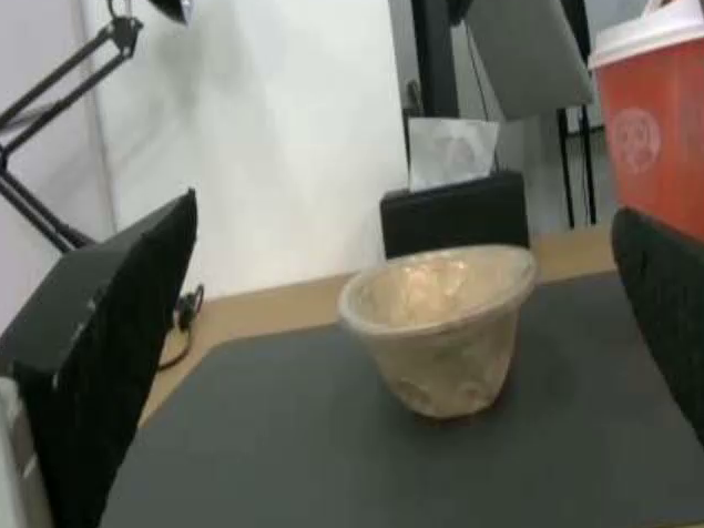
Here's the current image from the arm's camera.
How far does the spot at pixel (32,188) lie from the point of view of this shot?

93.3 centimeters

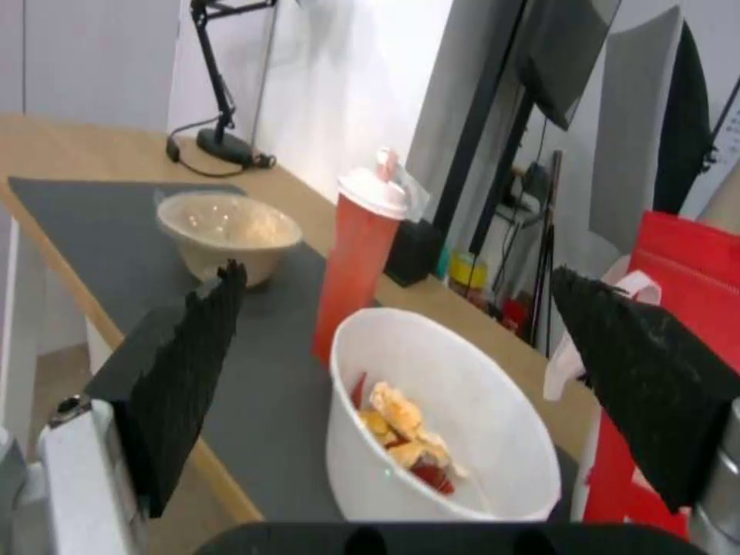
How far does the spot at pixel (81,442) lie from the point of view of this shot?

6.6 centimeters

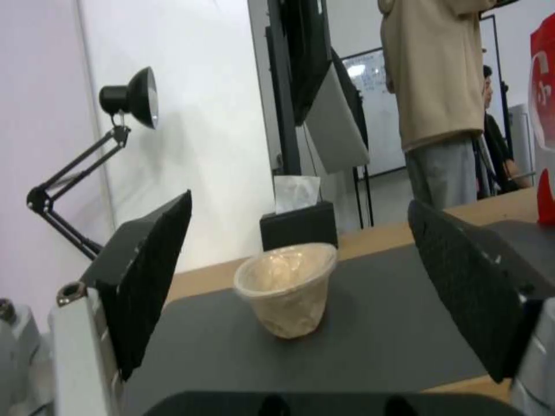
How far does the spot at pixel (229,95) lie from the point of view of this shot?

89.4 centimeters

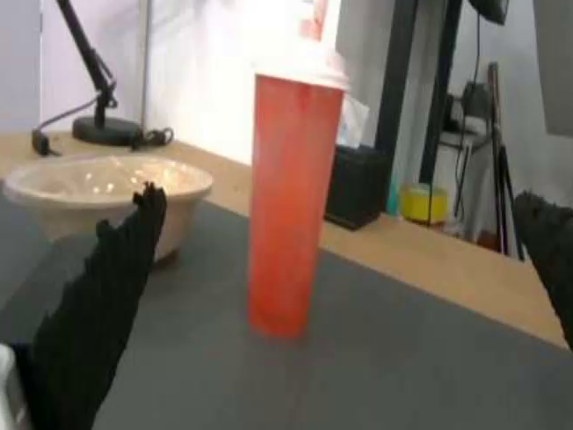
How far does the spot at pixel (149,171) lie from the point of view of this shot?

53.8 centimeters

